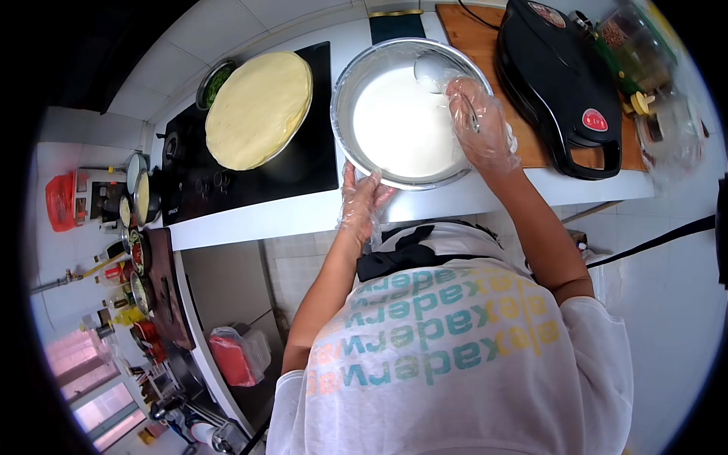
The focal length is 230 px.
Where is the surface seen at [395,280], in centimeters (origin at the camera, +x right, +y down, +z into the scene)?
(1.6, 5.5, 25.9)

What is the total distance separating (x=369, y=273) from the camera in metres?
0.295

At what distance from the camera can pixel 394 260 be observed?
0.929ft

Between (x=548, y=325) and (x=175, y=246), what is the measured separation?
3.451 feet

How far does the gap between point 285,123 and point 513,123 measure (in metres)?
0.467

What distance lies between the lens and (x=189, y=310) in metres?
0.648

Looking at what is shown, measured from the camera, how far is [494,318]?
160 mm

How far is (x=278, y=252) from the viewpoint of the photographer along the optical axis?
1.403 metres

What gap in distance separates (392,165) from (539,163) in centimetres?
32.5

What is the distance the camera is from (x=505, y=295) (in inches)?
6.69

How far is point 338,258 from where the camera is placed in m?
0.338

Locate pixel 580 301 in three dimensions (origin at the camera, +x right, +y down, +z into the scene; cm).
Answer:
(21.6, 7.6, 17.5)

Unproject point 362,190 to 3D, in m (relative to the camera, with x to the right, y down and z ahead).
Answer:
(-0.029, -0.066, 0.360)

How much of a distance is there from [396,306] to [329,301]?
14.3 centimetres

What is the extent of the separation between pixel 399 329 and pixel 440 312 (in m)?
0.037

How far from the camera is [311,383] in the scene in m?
0.175

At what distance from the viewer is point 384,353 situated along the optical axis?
172mm
